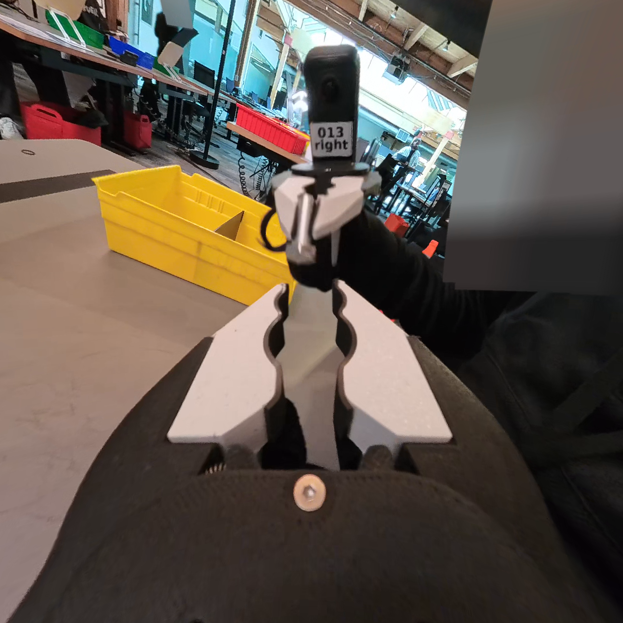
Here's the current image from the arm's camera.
Compare the spot at [101, 402] with the spot at [114, 442]: which one is closer to the camera? -> spot at [114, 442]
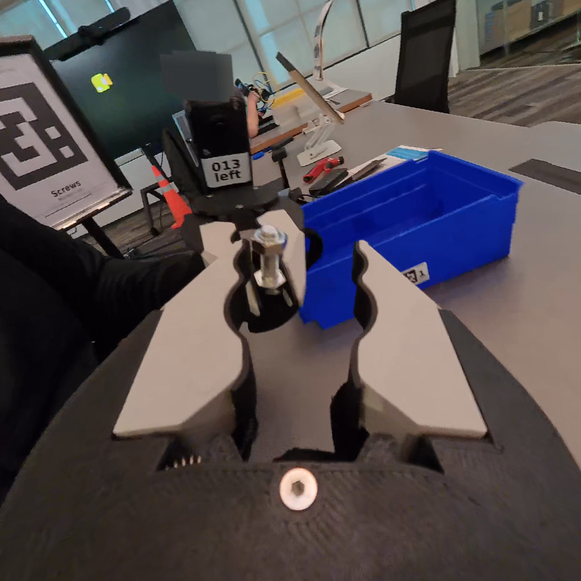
Compare the spot at [316, 47] with the spot at [185, 547]: which one is closer to the camera? -> spot at [185, 547]
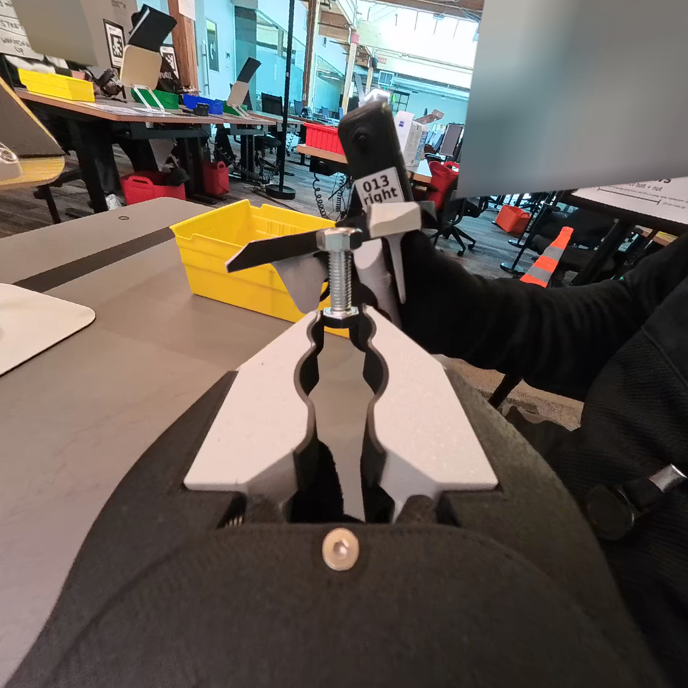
Compare the spot at [583, 212] with the spot at [516, 324]: which one is closer to the camera? -> spot at [516, 324]
